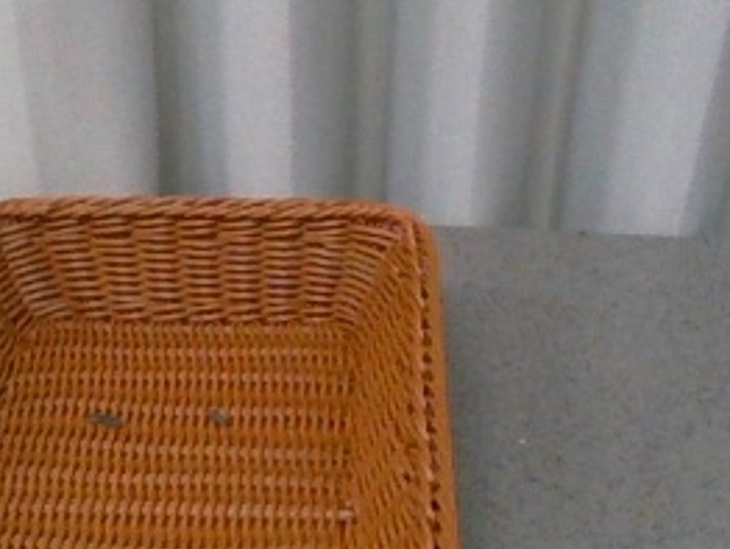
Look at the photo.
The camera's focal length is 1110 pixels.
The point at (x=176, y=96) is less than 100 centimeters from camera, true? Yes.
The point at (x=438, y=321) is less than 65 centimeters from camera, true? Yes.
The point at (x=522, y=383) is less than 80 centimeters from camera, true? Yes.
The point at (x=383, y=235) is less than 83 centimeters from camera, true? Yes.
